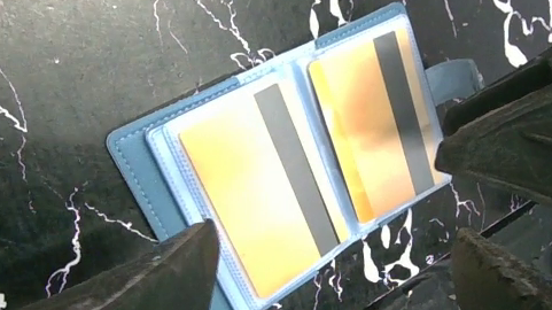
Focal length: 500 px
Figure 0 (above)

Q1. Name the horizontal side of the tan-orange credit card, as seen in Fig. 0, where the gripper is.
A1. left

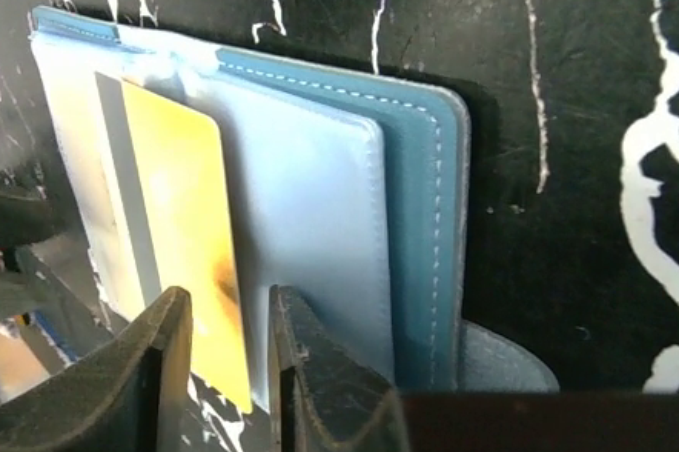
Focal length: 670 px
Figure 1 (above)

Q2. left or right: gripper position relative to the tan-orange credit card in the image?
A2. right

